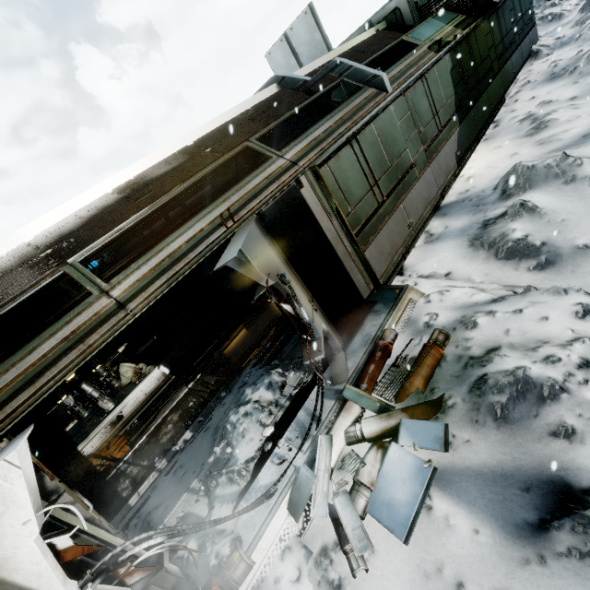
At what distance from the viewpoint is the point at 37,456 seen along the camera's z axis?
9.21 meters

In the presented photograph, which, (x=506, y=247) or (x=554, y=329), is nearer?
(x=554, y=329)

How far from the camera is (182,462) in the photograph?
5.86m

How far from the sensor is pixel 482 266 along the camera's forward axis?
5492mm

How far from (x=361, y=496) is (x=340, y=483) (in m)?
0.32

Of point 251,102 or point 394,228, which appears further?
point 251,102

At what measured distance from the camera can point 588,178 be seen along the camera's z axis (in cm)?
523

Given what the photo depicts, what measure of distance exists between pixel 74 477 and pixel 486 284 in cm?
1082

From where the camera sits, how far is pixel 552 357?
3.09 meters

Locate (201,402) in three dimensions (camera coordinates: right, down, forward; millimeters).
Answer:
(-2311, 2652, 7285)

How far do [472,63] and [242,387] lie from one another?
460 inches

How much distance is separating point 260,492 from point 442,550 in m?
2.19

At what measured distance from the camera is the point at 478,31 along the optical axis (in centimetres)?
953

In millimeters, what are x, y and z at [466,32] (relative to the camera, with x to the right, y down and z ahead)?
(5200, -7932, 8922)

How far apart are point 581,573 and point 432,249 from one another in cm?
532

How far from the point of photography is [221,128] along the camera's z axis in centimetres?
688

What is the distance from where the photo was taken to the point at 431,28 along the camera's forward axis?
30.8 ft

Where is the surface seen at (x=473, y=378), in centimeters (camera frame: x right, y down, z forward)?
(218, 102, 361)

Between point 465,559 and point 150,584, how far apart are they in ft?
9.76

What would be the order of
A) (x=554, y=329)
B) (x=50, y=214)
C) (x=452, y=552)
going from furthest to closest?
(x=50, y=214) > (x=554, y=329) > (x=452, y=552)

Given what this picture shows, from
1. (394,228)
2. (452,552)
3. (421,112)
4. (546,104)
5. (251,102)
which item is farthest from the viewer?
(546,104)

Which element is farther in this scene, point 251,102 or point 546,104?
point 546,104

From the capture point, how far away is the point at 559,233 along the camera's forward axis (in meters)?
4.97
